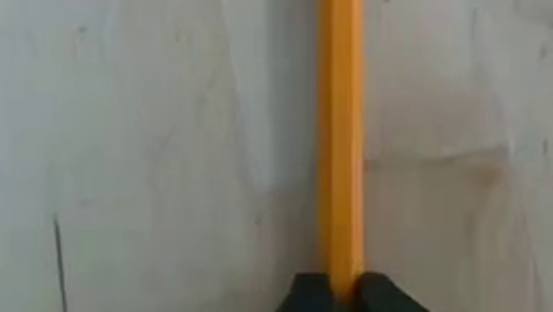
Pixel 437,121 sits 0.110 m from the camera.
From the look of it, pixel 416,34 is 0.112 m from the camera.
Taking depth into account, pixel 437,121 and pixel 34,279 are 0.069 m apart.
Pixel 34,279 sits 0.107 m from the camera.
The distance between the lens and pixel 208,75 is 0.112 m.
In camera coordinates, pixel 524,144 has a depth of 0.108 m.
The depth of pixel 88,204 is 0.109 m.
The vector from pixel 290,71 to pixel 88,204 has a length of 0.039 m.
